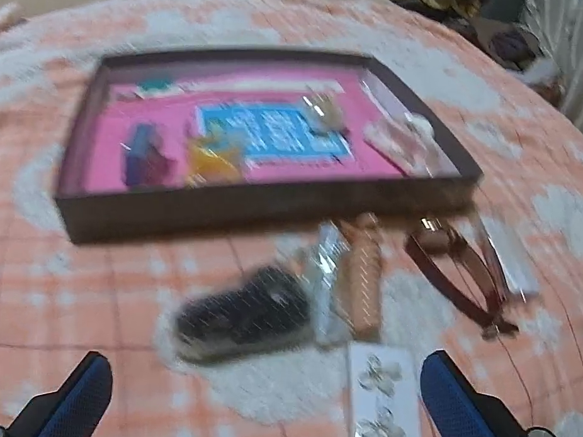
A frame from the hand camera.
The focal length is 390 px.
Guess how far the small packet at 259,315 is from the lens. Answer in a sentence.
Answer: From where the picture was taken, the small packet at 259,315 is about 19.2 cm away.
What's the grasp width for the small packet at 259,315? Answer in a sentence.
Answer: The width across the small packet at 259,315 works out to 3.5 cm.
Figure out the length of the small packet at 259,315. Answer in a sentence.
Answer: Physically, the small packet at 259,315 is about 7.3 cm in length.
